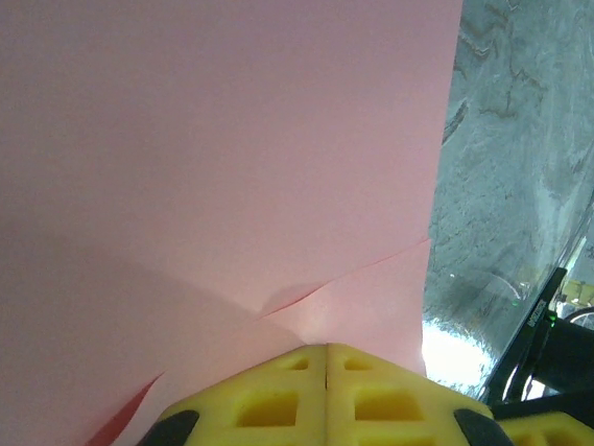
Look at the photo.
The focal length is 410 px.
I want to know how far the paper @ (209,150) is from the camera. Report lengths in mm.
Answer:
59mm.
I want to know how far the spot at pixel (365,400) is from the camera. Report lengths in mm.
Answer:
71mm.
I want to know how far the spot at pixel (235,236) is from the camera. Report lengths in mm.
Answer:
67mm.
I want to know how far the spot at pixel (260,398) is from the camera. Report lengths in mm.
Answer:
72mm.
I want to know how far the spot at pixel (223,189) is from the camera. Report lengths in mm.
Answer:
63mm.
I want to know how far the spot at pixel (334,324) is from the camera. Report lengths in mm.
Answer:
97mm.
